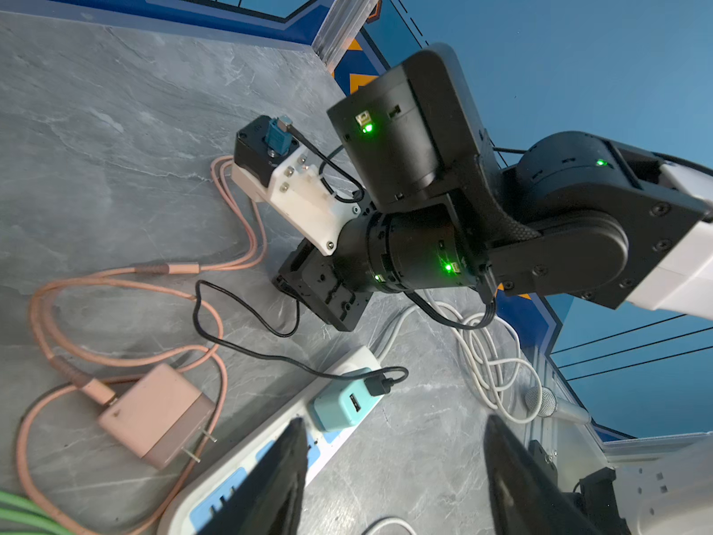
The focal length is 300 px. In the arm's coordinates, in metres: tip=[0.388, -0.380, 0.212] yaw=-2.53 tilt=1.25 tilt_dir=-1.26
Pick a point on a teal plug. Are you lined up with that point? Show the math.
Teal plug: at (341, 405)
Going straight down, the gripper lands at: (226, 474)
Error right in the picture ≈ 0.051 m
Error up in the picture ≈ 0.038 m
Picture right, in the arm's axes = (cos(yaw), sin(yaw)) = (cos(-2.53), sin(-2.53)) = (-0.819, -0.574)
Picture up, in the arm's axes = (-sin(yaw), cos(yaw)) = (0.574, -0.819)
Move = error right · picture right + error up · picture up = 0.051 · (-0.819, -0.574) + 0.038 · (0.574, -0.819) = (-0.020, -0.060) m
Goal = tip + move = (0.388, -0.380) + (-0.020, -0.060) = (0.368, -0.440) m
Distance to move = √((-0.020)² + (-0.060)²) = 0.063 m
Lined up (within 0.02 m)? 0.063 ≥ 0.02, so no
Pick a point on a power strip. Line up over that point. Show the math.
Power strip: at (201, 498)
Going straight down, the gripper lands at: (226, 474)
Error right in the picture ≈ -0.011 m
Error up in the picture ≈ -0.012 m
Picture right, in the arm's axes = (cos(yaw), sin(yaw)) = (cos(-2.53), sin(-2.53)) = (-0.819, -0.574)
Picture up, in the arm's axes = (-sin(yaw), cos(yaw)) = (0.574, -0.819)
Move = error right · picture right + error up · picture up = -0.011 · (-0.819, -0.574) + (-0.012) · (0.574, -0.819) = (0.002, 0.016) m
Goal = tip + move = (0.388, -0.380) + (0.002, 0.016) = (0.390, -0.364) m
Distance to move = √(0.002² + 0.016²) = 0.016 m
Lined up to begin with (within 0.02 m)? 0.016 < 0.02, so yes
